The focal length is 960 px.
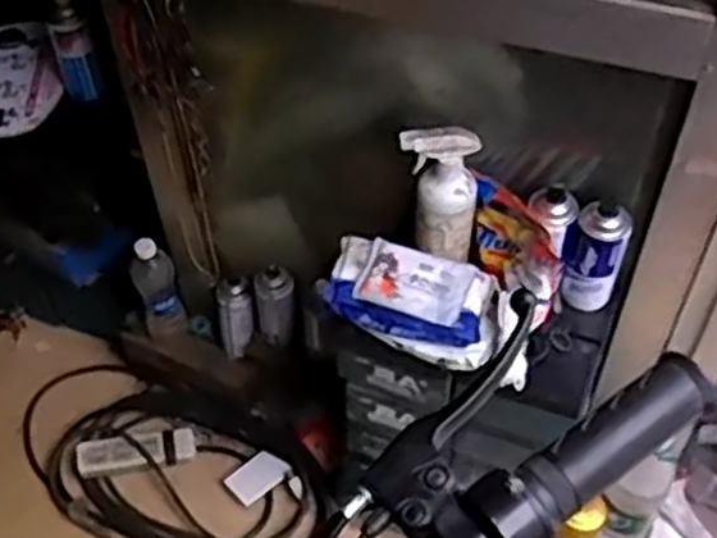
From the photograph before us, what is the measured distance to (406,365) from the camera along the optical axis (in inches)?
46.33

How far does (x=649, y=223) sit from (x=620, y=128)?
0.131 metres

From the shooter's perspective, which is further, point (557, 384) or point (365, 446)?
point (365, 446)

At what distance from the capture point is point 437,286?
3.780 ft

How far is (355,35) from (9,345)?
1.031 meters

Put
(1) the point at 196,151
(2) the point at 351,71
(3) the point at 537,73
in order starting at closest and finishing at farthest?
(3) the point at 537,73 → (2) the point at 351,71 → (1) the point at 196,151

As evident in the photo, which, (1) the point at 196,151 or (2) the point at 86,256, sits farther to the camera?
(2) the point at 86,256

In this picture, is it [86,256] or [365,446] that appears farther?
[86,256]

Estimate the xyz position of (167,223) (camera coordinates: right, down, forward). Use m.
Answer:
(-0.302, -0.072, 1.506)

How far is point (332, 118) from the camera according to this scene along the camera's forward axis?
1237 millimetres

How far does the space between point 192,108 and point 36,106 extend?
1.085 ft

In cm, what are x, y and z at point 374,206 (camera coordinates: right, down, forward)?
(2.2, -8.7, 135.2)

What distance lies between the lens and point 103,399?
170.1 cm

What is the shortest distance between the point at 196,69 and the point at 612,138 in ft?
1.673

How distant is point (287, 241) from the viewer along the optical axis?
1441 mm

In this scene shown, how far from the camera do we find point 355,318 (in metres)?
1.168

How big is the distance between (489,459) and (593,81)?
0.507 metres

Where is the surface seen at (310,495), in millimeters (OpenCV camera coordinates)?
(-78, 367, 1560)

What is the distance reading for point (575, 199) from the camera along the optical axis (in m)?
1.120

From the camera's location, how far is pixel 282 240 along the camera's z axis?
144.2 centimetres

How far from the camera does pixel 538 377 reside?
3.688 ft

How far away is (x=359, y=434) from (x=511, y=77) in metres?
0.563

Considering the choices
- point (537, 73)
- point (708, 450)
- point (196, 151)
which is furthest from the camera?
point (708, 450)
